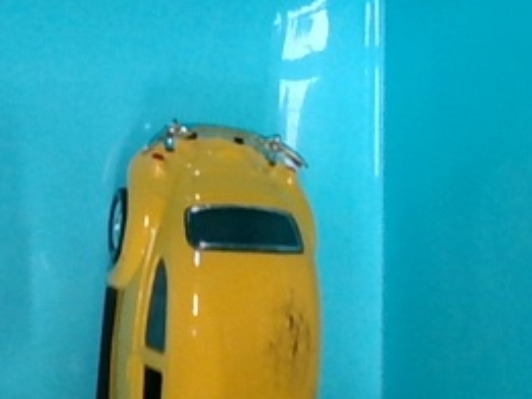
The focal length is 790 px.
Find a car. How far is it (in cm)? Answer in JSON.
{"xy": [204, 359], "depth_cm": 14.8}
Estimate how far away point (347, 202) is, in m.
0.201
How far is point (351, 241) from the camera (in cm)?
20.2
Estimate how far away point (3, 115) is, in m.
0.167
